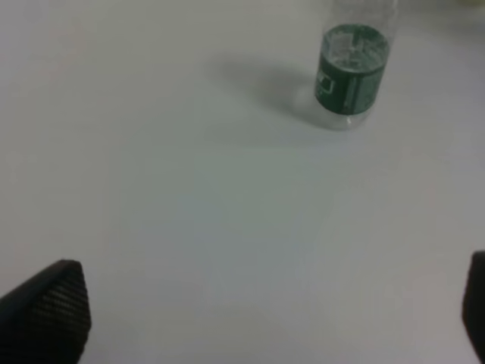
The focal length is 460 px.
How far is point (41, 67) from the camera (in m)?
0.46
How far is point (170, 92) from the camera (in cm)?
44.2
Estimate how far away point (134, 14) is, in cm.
51.5
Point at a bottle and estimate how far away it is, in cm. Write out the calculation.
Pixel: (359, 30)
Edge pixels: (320, 55), (384, 68)
Apparent size = √((384 − 320)² + (68 − 55)²) = 65 px
Real size ≈ 5.2 cm
Depth = focal length × real size / apparent size = 460 × 5.2 / 65 = 36.8 cm
